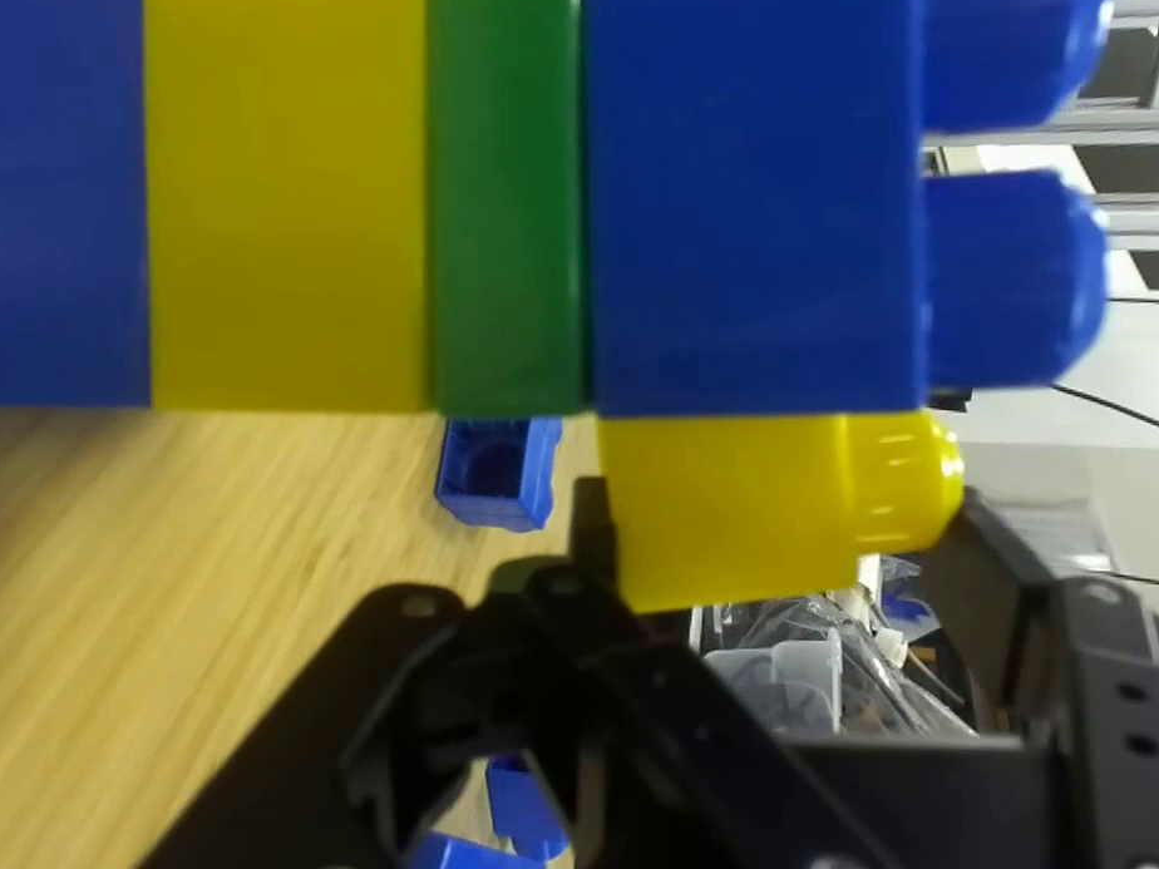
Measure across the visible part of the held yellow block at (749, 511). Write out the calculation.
Actual size ≈ 5.7 cm
Edges: (613, 517), (960, 504)
Apparent size = sqrt((960 - 613)^2 + (517 - 504)^2) = 347 px
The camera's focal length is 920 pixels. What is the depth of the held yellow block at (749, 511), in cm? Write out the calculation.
Distance from the camera = focal length * actual size / apparent size = 920 * 5.7 / 347 = 15.1 cm
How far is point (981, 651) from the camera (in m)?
0.143
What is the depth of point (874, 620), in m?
1.303
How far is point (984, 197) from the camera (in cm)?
11.4
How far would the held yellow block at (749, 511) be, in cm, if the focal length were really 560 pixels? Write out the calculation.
Distance from the camera = focal length * actual size / apparent size = 560 * 5.7 / 347 = 9.2 cm
